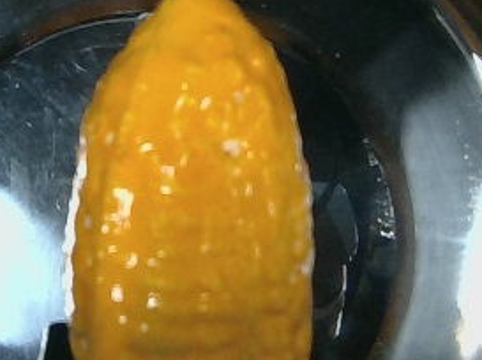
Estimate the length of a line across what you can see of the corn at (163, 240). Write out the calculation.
Physical span ≈ 4.1 cm
Edges: (69, 240), (311, 240)
Apparent span = 311 - 69 = 242 px
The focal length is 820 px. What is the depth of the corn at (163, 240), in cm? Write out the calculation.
Distance = focal length * physical span / apparent span = 820 * 4.1 / 242 = 13.9 cm
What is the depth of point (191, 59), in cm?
13.8
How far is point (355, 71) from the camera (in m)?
0.21
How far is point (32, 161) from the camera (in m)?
0.21
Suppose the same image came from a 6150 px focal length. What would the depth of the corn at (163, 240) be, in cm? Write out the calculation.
Distance = focal length * physical span / apparent span = 6150 * 4.1 / 242 = 104.2 cm
